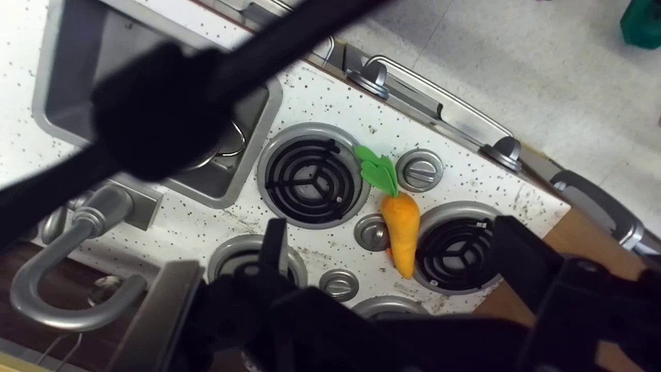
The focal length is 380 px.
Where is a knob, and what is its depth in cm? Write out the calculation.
Pixel: (369, 232)
Edge pixels: (366, 215), (375, 252)
Span in the image = sqrt((375 - 366)^2 + (252 - 215)^2) = 38 px
Actual span ≈ 4.9 cm
Distance = focal length * actual span / span in the image = 380 * 4.9 / 38 = 49.0 cm
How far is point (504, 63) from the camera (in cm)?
91.4
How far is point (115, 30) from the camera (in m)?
0.406
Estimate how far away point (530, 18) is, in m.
0.874
